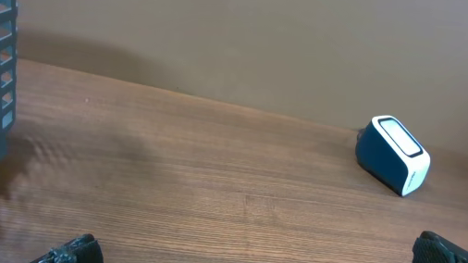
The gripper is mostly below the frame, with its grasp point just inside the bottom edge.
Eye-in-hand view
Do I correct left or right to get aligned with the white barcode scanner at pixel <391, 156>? right
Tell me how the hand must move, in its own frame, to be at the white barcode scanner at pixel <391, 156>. right 21.4 cm, then down 15.8 cm, then forward 35.6 cm
